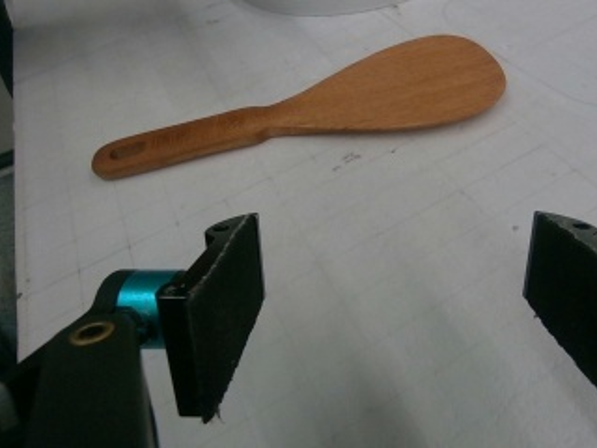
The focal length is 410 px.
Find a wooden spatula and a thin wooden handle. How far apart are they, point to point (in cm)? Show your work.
Wooden spatula: pixel (430, 81), depth ≈ 21.8 cm
Thin wooden handle: pixel (153, 150), depth ≈ 21.1 cm
Gap in the image plane ≈ 15.1 cm
Depth gap = 21.8 - 21.1 = 0.7 cm
Total distance = √(gap in the image plane² + depth gap²) = √(15.1² + 0.7²) = 15.1 cm
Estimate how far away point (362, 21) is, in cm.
27.6
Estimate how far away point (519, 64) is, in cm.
22.9
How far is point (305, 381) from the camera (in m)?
0.141
